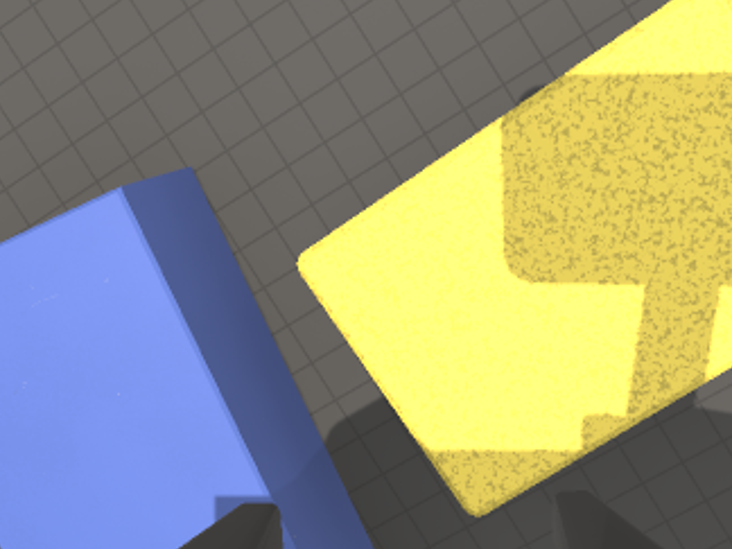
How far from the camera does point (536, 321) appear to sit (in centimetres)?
21.3

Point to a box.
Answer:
(152, 434)

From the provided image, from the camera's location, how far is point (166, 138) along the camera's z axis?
0.824ft

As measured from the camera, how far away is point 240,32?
24.0 cm

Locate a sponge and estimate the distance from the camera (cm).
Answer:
(599,251), 20.6 cm

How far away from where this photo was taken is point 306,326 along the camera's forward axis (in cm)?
25.3

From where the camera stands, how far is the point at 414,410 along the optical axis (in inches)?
8.85

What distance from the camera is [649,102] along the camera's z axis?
19.7cm
